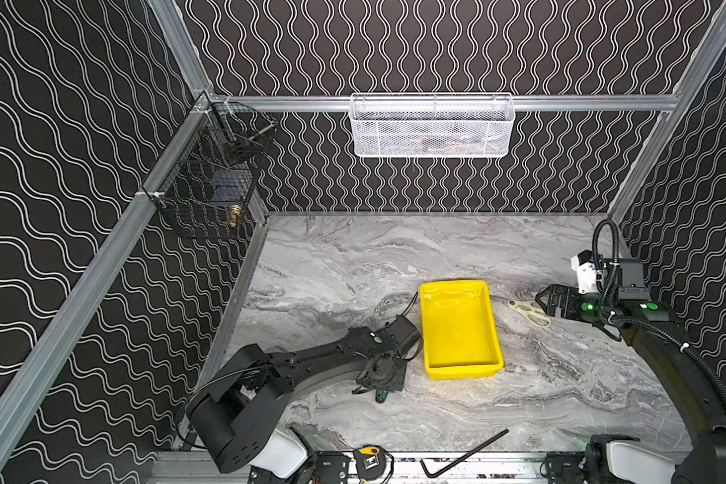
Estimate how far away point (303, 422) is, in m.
0.826
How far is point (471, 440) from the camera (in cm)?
80.4
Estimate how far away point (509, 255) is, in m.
1.133
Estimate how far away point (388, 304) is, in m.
1.014
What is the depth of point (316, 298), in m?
1.031
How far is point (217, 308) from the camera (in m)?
1.017
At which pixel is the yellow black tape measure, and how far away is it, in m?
(370, 459), 0.749 m
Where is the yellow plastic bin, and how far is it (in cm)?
(460, 335), 94.0 cm
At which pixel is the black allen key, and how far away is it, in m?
(472, 451), 0.783 m
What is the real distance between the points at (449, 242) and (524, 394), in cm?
49.0
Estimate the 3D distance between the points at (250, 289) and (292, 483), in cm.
55.7
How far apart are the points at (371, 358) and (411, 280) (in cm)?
47.9
